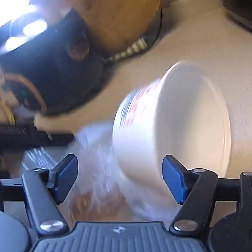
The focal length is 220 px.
1. How far from the camera would you say point (137, 30) is (cm)?
approximately 52.6 centimeters
2. How far away does point (82, 106) sit from the point where this was shot (cm)?
approximately 47.2 centimeters
3. Say how far point (140, 48) is from point (104, 43). (Unit: cm)
approximately 9.7 centimeters
4. I want to know how far point (137, 30) is from point (182, 227). (Unit: cm)
approximately 53.7 centimeters
5. Distance between point (82, 106) and point (9, 7) please
(Unit: cm)
approximately 51.8 centimeters
6. Does the gap between the lens and point (140, 48) exceed 80 centimeters? Answer yes or no.
no
7. I want to know how far point (104, 43) is from the camera. (Unit: cm)
approximately 55.9 centimeters
